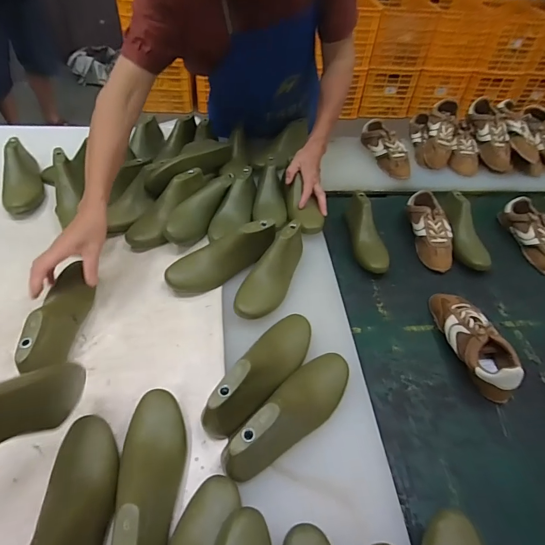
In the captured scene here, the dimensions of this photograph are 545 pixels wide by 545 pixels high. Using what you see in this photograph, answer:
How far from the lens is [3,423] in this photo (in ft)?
1.178

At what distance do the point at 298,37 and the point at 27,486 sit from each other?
36.50 inches

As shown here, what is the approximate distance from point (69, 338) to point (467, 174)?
3.463 ft

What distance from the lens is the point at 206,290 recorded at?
0.698m

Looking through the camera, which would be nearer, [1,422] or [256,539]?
[1,422]

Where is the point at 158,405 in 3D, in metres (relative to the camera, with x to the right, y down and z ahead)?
(-0.157, 0.183, 0.518)

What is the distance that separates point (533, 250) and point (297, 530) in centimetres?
84.8

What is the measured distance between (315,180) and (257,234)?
9.28 inches

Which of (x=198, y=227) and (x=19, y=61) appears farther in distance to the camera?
(x=19, y=61)

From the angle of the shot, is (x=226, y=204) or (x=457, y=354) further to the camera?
(x=226, y=204)

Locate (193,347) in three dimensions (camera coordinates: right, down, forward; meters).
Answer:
(-0.130, 0.123, 0.622)

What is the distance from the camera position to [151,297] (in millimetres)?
691

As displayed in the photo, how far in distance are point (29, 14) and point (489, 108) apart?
234.2 centimetres

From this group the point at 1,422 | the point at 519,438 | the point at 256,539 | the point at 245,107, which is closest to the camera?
the point at 1,422

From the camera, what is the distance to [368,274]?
82.1 centimetres

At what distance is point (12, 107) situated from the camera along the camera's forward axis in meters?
2.255

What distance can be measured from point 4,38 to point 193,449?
2.514m

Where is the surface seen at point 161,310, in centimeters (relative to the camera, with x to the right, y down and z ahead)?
(-19.8, 6.7, 66.8)

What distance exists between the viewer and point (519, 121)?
1060 millimetres

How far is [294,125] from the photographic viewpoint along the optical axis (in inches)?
40.73

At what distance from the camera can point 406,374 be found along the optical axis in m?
0.666

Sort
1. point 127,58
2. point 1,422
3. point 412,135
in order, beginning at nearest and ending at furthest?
point 1,422
point 127,58
point 412,135

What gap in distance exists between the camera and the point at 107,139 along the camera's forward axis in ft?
2.212
